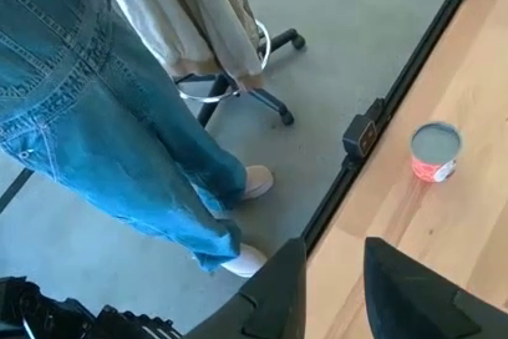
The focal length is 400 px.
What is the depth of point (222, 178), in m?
1.340
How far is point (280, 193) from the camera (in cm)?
151.9
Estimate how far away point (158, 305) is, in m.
1.444
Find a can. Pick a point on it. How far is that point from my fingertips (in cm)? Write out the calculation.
Where the fingertips would meet: pixel (332, 256), depth ≈ 10.9 cm
Can: pixel (436, 143), depth ≈ 52.0 cm
Forward = object depth - fingertip depth = 52.0 - 10.9 = 41.1 cm
Right of the fingertips ≈ 17.4 cm
Down from the fingertips ≈ -7.5 cm
Straight-line distance = √(forward² + right² + down²) = √(41.1² + 17.4² + (-7.5)²) = 45.3 cm
